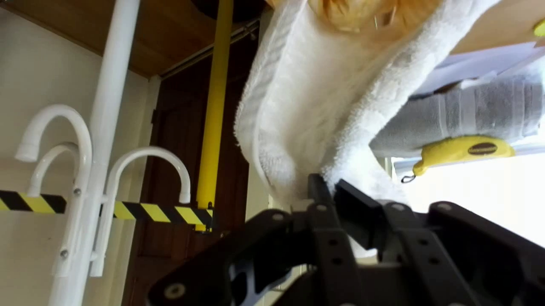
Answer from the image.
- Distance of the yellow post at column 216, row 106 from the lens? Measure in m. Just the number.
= 1.203
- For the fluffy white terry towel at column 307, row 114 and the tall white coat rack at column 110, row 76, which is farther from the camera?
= tall white coat rack
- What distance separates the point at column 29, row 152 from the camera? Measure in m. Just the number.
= 0.341
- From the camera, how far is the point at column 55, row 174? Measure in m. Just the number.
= 1.648
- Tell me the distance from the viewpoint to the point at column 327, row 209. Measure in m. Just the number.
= 0.123
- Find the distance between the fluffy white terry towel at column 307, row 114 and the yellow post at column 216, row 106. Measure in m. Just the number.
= 1.079
